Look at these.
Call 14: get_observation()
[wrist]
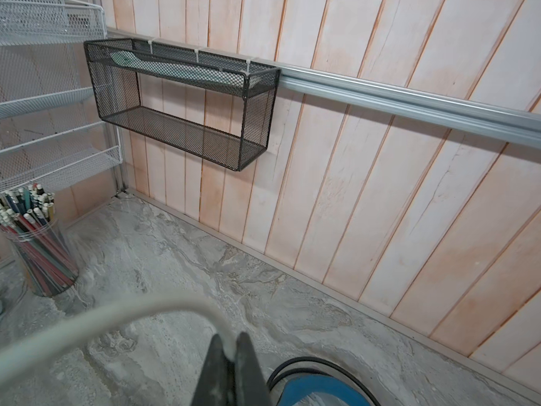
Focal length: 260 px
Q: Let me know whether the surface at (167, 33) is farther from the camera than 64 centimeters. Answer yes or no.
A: No
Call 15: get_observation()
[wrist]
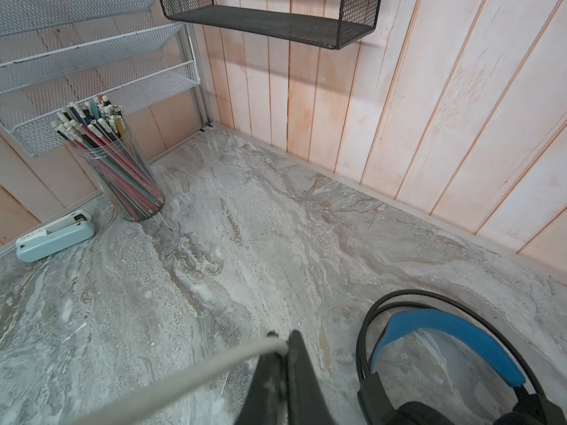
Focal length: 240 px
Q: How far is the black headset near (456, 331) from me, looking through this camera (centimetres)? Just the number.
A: 29.9
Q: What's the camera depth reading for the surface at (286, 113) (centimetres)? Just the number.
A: 54.3
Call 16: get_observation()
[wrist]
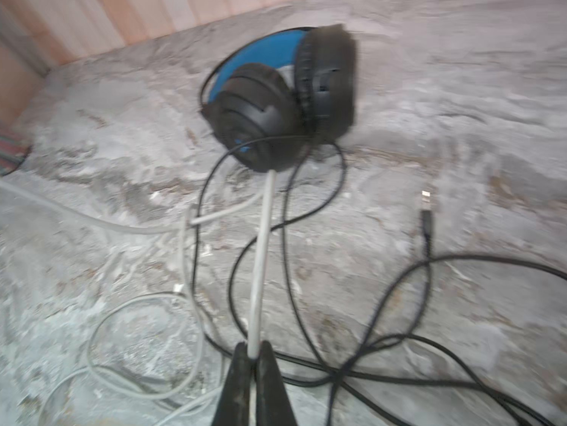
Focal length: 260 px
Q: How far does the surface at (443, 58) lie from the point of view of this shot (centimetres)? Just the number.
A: 31.6
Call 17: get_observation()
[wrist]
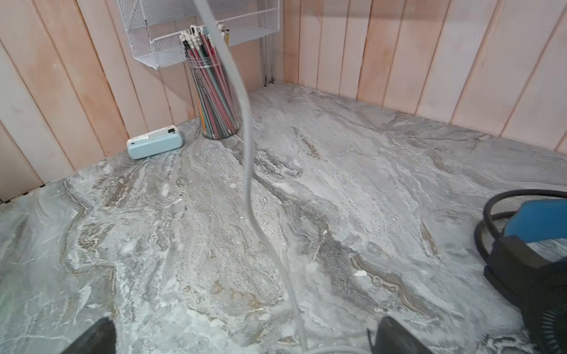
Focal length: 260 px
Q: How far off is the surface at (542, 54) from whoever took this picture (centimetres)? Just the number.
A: 46.3
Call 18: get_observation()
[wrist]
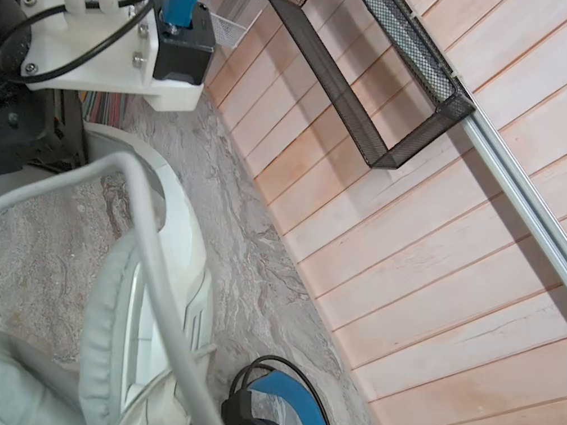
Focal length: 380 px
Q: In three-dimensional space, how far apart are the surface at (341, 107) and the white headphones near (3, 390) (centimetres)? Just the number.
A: 51.8
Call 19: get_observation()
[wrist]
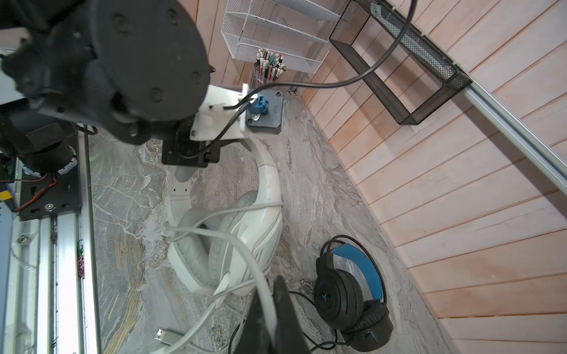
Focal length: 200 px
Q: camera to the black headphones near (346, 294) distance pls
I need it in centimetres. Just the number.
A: 36.5
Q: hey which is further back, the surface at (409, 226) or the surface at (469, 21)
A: surface at (409, 226)
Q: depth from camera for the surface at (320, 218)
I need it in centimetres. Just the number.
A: 56.1
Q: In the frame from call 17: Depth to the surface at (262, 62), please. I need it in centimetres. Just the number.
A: 79.6
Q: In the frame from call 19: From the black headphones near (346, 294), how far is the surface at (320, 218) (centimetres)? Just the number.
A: 21.5
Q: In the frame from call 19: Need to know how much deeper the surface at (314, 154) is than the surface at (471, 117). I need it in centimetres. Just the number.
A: 21.5
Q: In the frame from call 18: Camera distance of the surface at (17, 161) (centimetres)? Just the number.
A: 17.4
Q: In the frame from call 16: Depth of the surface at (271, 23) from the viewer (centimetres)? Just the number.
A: 43.1
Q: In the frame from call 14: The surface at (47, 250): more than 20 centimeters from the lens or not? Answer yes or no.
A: Yes
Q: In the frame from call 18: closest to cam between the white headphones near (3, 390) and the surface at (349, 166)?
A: white headphones near (3, 390)
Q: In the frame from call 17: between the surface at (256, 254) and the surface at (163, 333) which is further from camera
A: surface at (256, 254)
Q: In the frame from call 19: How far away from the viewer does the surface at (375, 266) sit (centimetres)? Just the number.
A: 50.8
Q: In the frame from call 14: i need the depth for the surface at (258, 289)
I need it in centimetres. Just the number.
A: 54.7
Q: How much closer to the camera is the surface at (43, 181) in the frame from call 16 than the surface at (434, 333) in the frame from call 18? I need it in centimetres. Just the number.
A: 27.6
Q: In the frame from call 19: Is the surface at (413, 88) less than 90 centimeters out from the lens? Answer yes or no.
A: Yes
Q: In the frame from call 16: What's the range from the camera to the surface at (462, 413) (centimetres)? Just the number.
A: 18.1
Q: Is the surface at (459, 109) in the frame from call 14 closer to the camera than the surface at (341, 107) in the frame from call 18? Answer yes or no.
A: Yes
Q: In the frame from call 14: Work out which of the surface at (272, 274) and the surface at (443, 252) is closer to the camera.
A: surface at (443, 252)
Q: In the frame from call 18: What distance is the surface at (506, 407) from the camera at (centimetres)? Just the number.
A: 60.7
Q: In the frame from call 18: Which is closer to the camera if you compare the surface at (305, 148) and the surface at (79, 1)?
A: surface at (79, 1)
